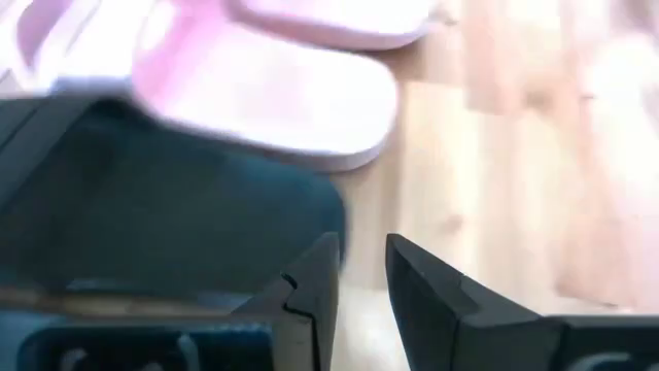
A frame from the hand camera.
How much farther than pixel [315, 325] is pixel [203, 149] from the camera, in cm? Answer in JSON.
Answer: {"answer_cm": 12.1}
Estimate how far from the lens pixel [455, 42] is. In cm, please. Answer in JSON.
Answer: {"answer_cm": 26.9}
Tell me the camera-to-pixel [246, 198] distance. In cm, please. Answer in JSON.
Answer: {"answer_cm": 16.5}
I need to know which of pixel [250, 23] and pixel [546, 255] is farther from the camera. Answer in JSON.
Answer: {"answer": "pixel [250, 23]"}
